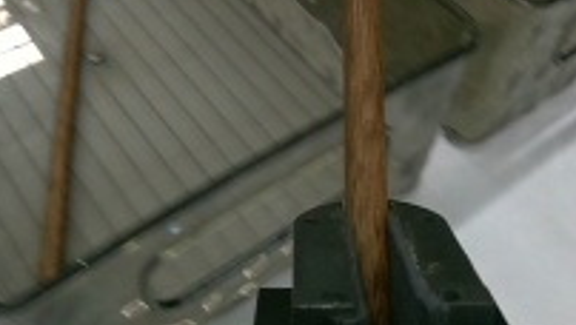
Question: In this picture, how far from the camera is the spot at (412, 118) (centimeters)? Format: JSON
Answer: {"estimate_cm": 19}

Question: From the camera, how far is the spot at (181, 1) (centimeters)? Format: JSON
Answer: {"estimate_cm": 30}

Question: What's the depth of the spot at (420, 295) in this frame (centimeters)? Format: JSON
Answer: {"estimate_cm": 8}

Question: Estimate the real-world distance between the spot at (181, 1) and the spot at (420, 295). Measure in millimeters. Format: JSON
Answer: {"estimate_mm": 249}

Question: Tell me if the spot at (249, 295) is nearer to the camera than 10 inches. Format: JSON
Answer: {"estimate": true}

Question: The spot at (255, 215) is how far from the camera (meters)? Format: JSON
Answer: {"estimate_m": 0.17}

